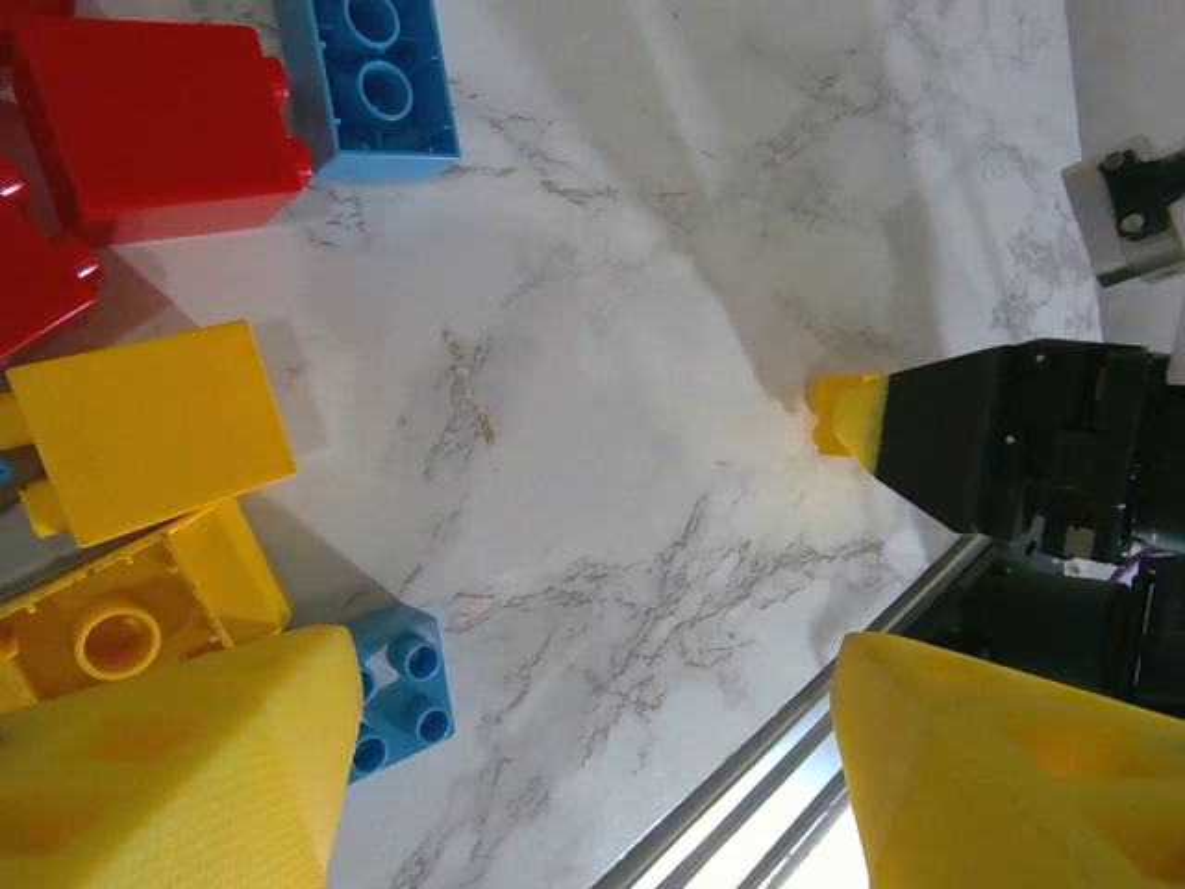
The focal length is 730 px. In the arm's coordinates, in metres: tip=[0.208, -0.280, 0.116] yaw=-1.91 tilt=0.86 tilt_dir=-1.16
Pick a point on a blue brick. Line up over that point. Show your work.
Blue brick: pixel (397, 639)
Going straight down, the gripper lands at: (317, 569)
Error right in the picture ~ 0.012 m
Error up in the picture ~ -0.015 m
Picture right, in the arm's axes = (cos(yaw), sin(yaw)) = (cos(-1.91), sin(-1.91)) = (-0.333, -0.943)
Picture up, in the arm's axes = (-sin(yaw), cos(yaw)) = (0.943, -0.333)
Move = error right * picture right + error up * picture up = 0.012 * (-0.333, -0.943) + (-0.015) * (0.943, -0.333) = (-0.018, -0.006) m
New position = tip + move = (0.208, -0.280) + (-0.018, -0.006) = (0.190, -0.286) m
Distance to move = sqrt((-0.018)**2 + (-0.006)**2) = 0.019 m
Lined up to begin with (within 0.02 m)? 0.019 < 0.02, so yes
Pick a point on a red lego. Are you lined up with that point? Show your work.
Red lego: pixel (154, 121)
Going straight down, the gripper lands at: (317, 569)
Error right in the picture ~ -0.042 m
Error up in the picture ~ 0.086 m
Picture right, in the arm's axes = (cos(yaw), sin(yaw)) = (cos(-1.91), sin(-1.91)) = (-0.333, -0.943)
Picture up, in the arm's axes = (-sin(yaw), cos(yaw)) = (0.943, -0.333)
Move = error right * picture right + error up * picture up = -0.042 * (-0.333, -0.943) + 0.086 * (0.943, -0.333) = (0.095, 0.011) m
New position = tip + move = (0.208, -0.280) + (0.095, 0.011) = (0.303, -0.269) m
Distance to move = sqrt(0.095**2 + 0.011**2) = 0.096 m
Lined up (within 0.02 m)? 0.096 >= 0.02, so no
